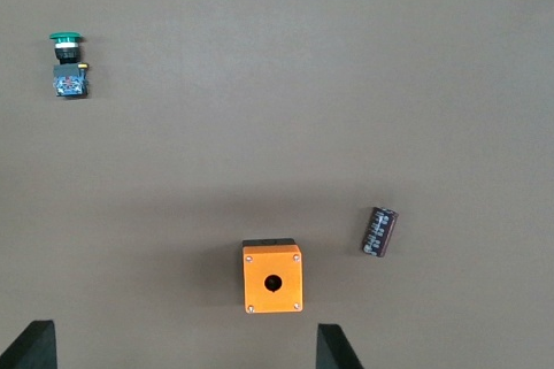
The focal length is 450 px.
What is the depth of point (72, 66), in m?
0.56
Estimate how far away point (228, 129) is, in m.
0.59
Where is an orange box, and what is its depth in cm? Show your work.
Pixel: (271, 262)
Edge pixels: (244, 276), (301, 275)
Apparent size = sqrt((301 - 244)^2 + (276 - 275)^2) = 57 px
True size ≈ 7.2 cm
Depth = focal length * true size / apparent size = 450 * 7.2 / 57 = 56.8 cm
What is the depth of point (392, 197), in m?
0.60
